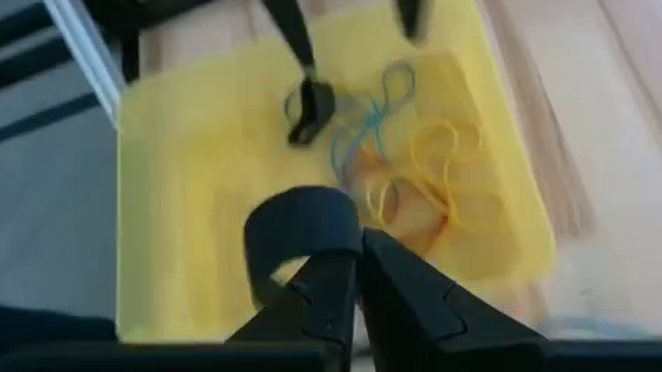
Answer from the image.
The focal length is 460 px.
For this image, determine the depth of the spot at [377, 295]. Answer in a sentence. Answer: The picture puts the spot at [377, 295] at a depth of 8.9 cm.
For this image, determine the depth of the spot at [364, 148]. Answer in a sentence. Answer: The picture puts the spot at [364, 148] at a depth of 33.4 cm.
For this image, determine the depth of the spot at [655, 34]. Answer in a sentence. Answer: The picture puts the spot at [655, 34] at a depth of 29.8 cm.
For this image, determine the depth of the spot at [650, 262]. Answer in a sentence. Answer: The picture puts the spot at [650, 262] at a depth of 26.4 cm.
